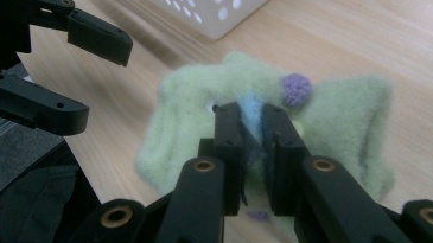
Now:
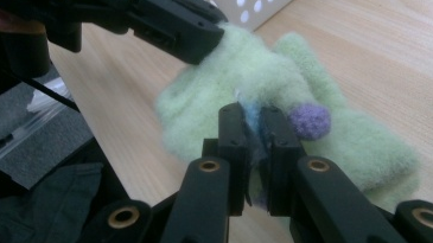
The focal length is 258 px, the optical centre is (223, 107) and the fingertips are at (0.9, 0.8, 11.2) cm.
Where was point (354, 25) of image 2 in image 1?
[333, 24]
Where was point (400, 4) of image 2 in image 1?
[378, 3]
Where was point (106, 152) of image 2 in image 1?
[76, 155]
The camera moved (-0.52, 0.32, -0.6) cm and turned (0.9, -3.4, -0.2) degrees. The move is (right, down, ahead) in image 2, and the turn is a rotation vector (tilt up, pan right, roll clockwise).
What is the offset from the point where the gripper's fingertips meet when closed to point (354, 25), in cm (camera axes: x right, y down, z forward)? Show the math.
In image 1: (333, 24)
Lens distortion: small
Without the rotation = (333, 24) rotated by (-0.9, 3.4, 0.2) degrees = (351, 27)
Disparity in x = 351 - 354 = -3 px, too small to triangulate
Depth by eye ≈ 20.0 cm
Right of the camera = (x - centre x) × depth / focal length = (354 - 223) × 20.0 / 258 = 10.2 cm
Down from the camera = (y - centre y) × depth / focal length = (25 - 107) × 20.0 / 258 = -6.4 cm
Offset = (right, down, depth) - fingertips = (10.2, -6.4, 20.0) - (0.9, 0.8, 11.2) = (9.3, -7.2, 8.8) cm
Between the fingers? no
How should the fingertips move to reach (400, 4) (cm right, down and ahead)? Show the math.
In image 1: (378, 3)
Lens distortion: small
Without the rotation = (378, 3) rotated by (-0.9, 3.4, 0.2) degrees = (399, 4)
Disparity in x = 399 - 400 = -1 px, too small to triangulate
Depth by eye ≈ 19.8 cm
Right of the camera ≈ 13.8 cm
Down from the camera ≈ -8.0 cm
Offset = (right, down, depth) - fingertips = (13.8, -8.0, 19.8) - (0.9, 0.8, 11.2) = (12.9, -8.8, 8.6) cm
Between the fingers? no
